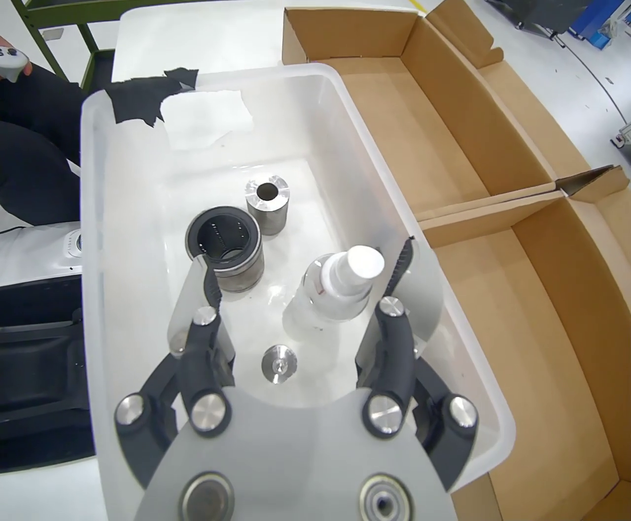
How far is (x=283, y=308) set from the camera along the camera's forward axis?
0.217 m

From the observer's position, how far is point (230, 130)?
22.0 centimetres

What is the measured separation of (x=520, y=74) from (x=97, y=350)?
2714 mm

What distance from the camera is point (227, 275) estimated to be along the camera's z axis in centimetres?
16.4

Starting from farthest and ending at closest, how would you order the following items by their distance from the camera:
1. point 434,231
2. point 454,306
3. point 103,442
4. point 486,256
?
point 486,256 → point 434,231 → point 454,306 → point 103,442

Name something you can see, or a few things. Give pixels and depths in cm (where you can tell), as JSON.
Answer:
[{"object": "black-lined sleeve", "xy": [227, 251]}, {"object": "small metal disc", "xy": [280, 363]}, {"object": "grey bushing", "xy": [267, 204], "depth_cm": 19.7}, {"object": "white-capped bottle", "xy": [340, 290]}]

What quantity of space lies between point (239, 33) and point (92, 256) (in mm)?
422

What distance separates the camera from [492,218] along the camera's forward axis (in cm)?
21.5

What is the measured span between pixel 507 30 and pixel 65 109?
10.977ft

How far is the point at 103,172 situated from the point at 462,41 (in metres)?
0.548

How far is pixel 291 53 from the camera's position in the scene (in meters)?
0.289

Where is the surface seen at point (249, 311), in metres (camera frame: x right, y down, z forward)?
(-0.052, 0.054, 0.213)

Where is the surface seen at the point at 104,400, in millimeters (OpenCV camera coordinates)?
(-96, 70, 106)

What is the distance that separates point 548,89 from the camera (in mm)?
1619

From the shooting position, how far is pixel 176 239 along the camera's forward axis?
0.749ft

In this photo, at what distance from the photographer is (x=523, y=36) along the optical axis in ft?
6.408

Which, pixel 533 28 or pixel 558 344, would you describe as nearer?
pixel 558 344

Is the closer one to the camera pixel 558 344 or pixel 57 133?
pixel 558 344
